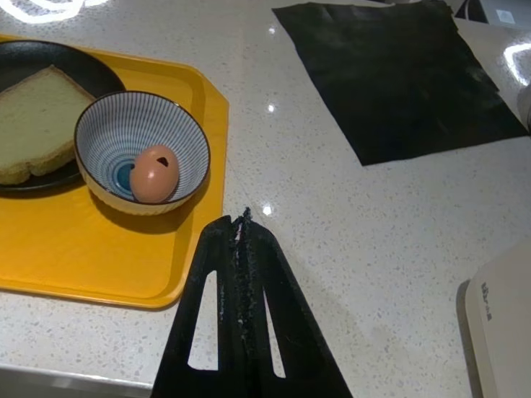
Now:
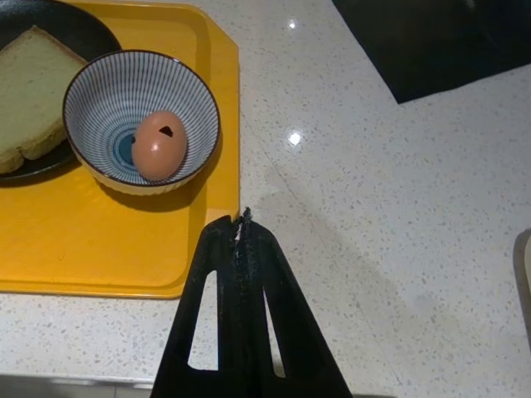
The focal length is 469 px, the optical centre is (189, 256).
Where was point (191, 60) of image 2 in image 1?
[188, 108]
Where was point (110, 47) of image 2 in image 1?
[118, 89]
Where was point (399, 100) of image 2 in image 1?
[363, 163]
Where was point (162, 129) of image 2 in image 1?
[159, 159]
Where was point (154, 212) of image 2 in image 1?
[143, 233]
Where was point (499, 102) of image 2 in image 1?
[446, 173]
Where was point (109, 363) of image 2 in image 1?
[89, 363]
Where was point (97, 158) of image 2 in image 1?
[99, 178]
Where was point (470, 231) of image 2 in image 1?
[419, 276]
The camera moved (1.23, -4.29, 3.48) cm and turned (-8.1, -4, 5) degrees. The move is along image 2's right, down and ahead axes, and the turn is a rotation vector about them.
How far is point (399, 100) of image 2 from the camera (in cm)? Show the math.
In image 1: (363, 163)
Lens distortion: small
Corrected for the turn = (363, 163) rotated by (8.1, 4, -5) degrees = (397, 70)
Shift in y = 70 - 100 = -30 px
Pixels from centre = 70 - 256 = -186 px
Depth = (focal length * move down - pixels from centre * move ahead) / shift = (469 * (-4.29) - (-186) * 3.48) / (-30) = (-2012.01 - (-647.28)) / (-30) = -1364.73 / (-30) = 45.5 cm
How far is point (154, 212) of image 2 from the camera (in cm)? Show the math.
In image 1: (143, 233)
Lens distortion: small
Corrected for the turn = (143, 233) rotated by (8.1, 4, -5) degrees = (171, 169)
Shift in y = 169 - 212 = -43 px
Pixels from centre = 169 - 256 = -87 px
Depth = (focal length * move down - pixels from centre * move ahead) / shift = (469 * (-4.29) - (-87) * 3.48) / (-43) = (-2012.01 - (-302.76)) / (-43) = -1709.25 / (-43) = 39.8 cm
